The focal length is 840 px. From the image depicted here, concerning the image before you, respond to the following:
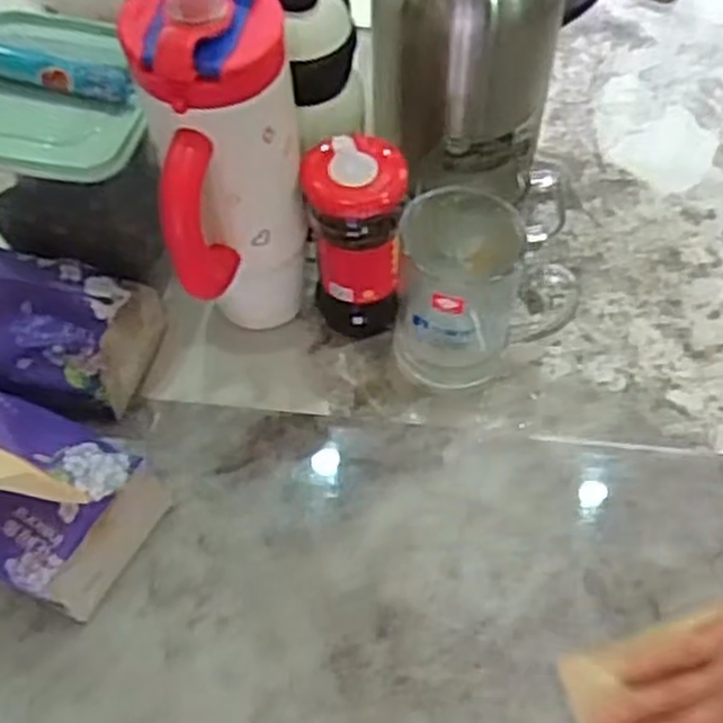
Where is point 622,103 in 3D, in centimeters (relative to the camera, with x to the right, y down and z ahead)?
(24.7, -23.6, 80.9)

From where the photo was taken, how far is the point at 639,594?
1.680 ft

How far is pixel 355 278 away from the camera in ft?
1.95

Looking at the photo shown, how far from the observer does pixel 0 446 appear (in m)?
0.51

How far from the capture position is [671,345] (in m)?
0.64

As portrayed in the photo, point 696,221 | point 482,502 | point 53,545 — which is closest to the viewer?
point 53,545

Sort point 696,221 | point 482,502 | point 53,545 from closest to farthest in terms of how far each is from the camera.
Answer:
point 53,545, point 482,502, point 696,221

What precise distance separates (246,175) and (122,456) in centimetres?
18.0

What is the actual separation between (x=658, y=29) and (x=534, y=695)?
684 millimetres

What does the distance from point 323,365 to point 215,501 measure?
0.446 ft

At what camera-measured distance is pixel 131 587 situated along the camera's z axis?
533 millimetres

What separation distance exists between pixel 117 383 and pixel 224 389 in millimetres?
73

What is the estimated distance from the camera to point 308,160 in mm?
548

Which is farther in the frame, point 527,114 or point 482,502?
point 527,114

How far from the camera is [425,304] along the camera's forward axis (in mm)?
549

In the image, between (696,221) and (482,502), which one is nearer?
(482,502)

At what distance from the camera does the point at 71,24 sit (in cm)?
62.1

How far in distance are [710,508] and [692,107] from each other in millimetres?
424

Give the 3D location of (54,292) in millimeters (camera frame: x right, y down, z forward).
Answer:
(-196, -40, 584)

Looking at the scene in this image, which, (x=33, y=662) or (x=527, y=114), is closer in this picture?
(x=33, y=662)

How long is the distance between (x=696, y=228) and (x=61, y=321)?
1.654 feet

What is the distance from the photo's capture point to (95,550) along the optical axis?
0.50 m

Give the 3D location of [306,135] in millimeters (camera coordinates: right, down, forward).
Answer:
(-32, -144, 594)
